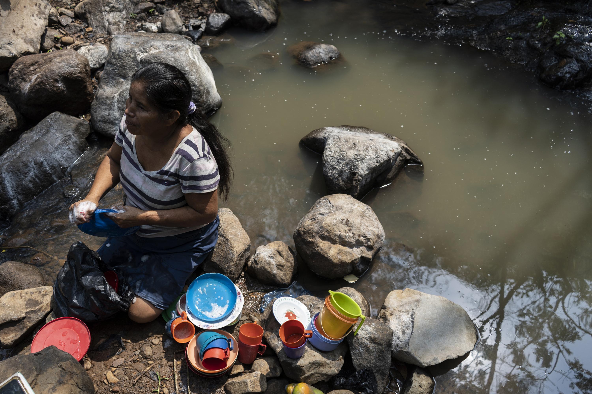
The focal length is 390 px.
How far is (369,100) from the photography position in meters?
5.35

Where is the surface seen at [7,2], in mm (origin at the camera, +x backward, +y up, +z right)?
(-4965, 2510, -3715)

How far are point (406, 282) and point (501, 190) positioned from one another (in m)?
1.73

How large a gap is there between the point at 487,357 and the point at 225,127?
3.78m

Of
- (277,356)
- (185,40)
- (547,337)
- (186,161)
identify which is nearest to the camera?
(186,161)

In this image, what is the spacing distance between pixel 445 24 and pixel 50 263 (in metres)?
6.73

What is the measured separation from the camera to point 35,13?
5402mm

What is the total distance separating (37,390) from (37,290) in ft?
3.68

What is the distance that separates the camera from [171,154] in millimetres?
2422

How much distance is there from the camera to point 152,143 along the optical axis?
8.13 feet

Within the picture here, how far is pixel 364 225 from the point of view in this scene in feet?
11.5

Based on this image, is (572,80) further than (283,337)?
Yes

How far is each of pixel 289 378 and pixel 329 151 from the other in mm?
2345

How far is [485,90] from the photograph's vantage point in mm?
5496

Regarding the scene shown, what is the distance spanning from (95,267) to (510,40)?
672 cm

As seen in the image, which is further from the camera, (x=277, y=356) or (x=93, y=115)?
(x=93, y=115)

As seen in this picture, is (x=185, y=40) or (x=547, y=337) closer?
(x=547, y=337)

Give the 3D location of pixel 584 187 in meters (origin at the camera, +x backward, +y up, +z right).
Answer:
(-4.42, 0.11, 3.31)

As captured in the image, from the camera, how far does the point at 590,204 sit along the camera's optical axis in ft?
14.0

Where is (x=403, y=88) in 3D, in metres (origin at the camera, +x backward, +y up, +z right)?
(-5.49, 1.55, 1.53)

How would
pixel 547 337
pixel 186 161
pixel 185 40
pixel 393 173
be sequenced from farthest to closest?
pixel 185 40 > pixel 393 173 > pixel 547 337 > pixel 186 161

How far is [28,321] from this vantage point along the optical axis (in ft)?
9.29

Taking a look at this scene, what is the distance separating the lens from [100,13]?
6.01 m
